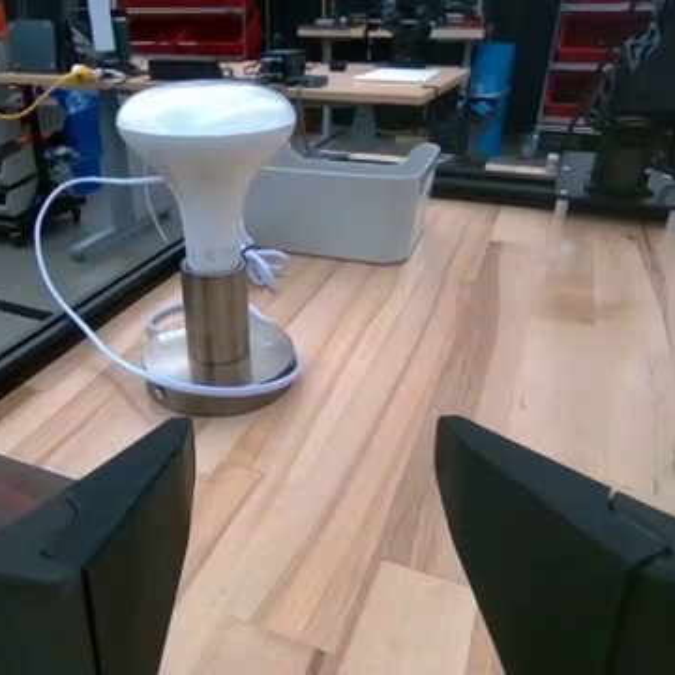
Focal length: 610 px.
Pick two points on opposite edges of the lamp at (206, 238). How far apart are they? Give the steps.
True size ≈ 18.5 cm
Opposite edges: (205, 81), (208, 413)
Size in pixels = sqrt((208 - 205)^2 + (413 - 81)^2) = 332 px
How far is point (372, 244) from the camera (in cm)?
54.1
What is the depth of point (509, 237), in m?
0.613
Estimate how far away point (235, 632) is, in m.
0.240
